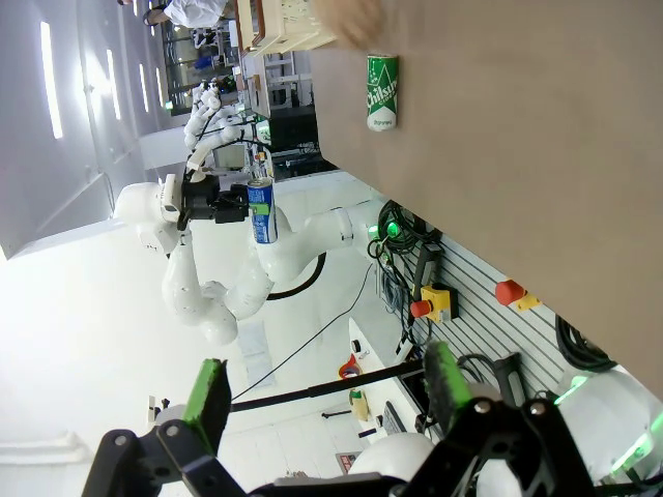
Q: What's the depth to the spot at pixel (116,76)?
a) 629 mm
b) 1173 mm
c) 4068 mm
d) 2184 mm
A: c) 4068 mm
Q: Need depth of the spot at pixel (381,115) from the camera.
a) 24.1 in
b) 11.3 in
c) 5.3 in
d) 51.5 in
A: a) 24.1 in
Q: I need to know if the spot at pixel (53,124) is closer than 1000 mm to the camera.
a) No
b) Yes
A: a) No
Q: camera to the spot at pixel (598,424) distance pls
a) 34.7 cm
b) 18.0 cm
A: a) 34.7 cm
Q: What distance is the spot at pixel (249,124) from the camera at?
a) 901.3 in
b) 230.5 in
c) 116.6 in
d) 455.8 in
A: c) 116.6 in
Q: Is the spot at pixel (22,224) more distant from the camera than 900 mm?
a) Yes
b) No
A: a) Yes
